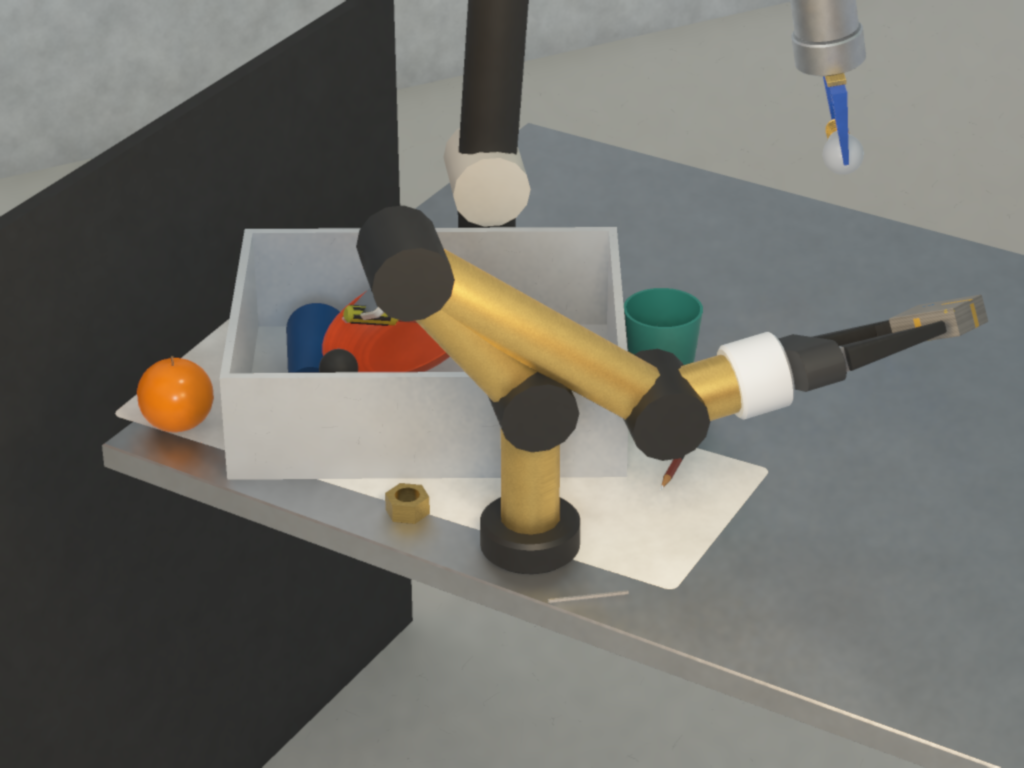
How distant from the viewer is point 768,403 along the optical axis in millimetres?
2348

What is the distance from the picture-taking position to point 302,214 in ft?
10.465

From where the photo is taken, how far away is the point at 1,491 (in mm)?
2806

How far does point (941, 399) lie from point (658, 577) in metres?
0.440

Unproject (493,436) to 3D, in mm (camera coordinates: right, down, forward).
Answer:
(-18, 52, 2506)

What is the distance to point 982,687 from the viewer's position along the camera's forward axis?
2.254 m

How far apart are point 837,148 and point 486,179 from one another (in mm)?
395

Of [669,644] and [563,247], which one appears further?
[563,247]

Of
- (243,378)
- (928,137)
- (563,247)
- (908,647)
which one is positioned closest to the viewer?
(908,647)

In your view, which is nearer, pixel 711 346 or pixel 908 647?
pixel 908 647

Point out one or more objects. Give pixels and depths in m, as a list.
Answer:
- nut [407,503]: 2.461 m
- bulb [836,154]: 2.805 m

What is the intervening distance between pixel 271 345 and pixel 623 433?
0.450 meters

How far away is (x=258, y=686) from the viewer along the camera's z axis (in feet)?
11.240

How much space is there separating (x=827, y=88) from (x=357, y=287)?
57.8 centimetres

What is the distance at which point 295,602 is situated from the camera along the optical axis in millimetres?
3450

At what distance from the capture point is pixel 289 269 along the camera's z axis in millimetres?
2738

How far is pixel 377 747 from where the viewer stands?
3533 millimetres

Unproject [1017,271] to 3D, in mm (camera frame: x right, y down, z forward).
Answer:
(575, -128, 2880)
